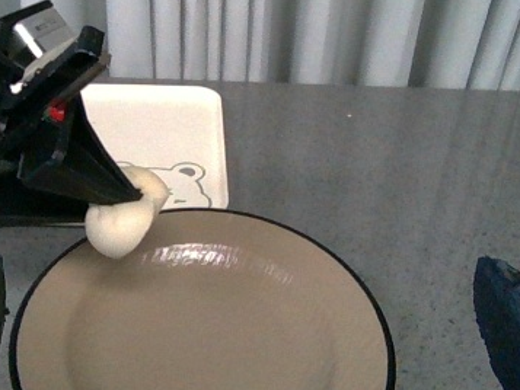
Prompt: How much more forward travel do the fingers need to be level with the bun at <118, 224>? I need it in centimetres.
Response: 20.0 centimetres

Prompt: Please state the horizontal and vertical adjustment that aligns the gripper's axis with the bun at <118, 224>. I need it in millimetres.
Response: Left: 45 millimetres and down: 146 millimetres

